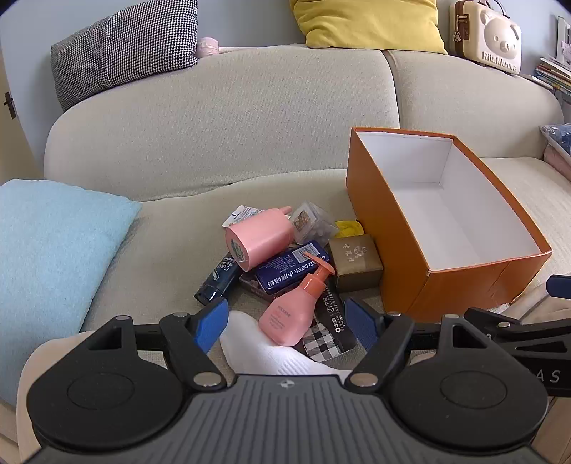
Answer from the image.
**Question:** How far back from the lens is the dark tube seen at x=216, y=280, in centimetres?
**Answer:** Roughly 31.2 cm.

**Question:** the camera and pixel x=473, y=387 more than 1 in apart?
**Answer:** yes

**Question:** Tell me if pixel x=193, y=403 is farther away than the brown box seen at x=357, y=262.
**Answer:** no

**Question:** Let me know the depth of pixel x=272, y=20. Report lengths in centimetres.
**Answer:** Roughly 51.3 cm from the viewpoint.

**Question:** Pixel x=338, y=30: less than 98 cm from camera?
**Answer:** yes

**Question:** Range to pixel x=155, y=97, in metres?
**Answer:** Estimated at 0.464 m.

